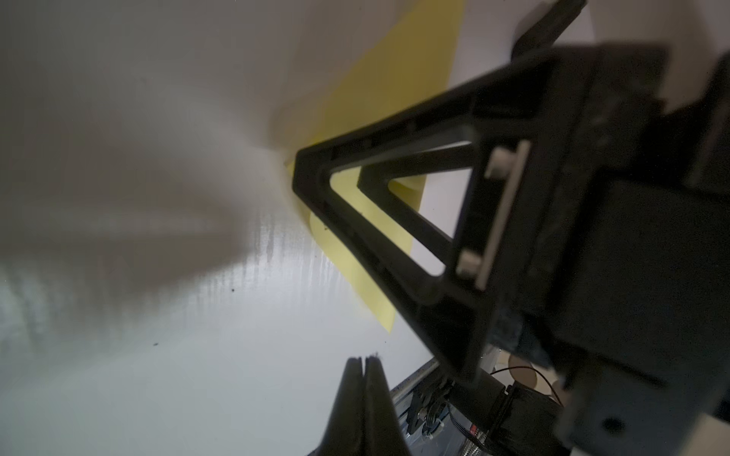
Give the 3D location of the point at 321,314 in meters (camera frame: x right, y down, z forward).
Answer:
(-0.026, 0.050, 0.156)

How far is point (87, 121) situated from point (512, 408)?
1.403ft

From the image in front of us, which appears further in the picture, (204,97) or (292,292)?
(292,292)

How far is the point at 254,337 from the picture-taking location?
0.426 ft

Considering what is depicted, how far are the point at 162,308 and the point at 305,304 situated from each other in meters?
0.066

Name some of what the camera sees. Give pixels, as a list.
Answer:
- yellow paper (395, 79)

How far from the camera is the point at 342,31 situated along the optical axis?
108mm

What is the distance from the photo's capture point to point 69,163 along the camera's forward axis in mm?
70

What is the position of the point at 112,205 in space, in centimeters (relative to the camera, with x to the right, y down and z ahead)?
(-7.8, -0.6, 7.8)

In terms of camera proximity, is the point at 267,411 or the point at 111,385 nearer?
the point at 111,385

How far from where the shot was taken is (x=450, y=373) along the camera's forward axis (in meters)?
0.065

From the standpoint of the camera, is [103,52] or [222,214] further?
[222,214]

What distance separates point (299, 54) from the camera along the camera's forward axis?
3.92 inches

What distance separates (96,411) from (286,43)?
0.485ft

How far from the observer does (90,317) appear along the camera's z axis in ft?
0.275

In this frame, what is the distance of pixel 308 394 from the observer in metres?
0.174

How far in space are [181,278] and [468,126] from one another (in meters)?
0.111

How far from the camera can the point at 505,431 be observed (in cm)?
30.0
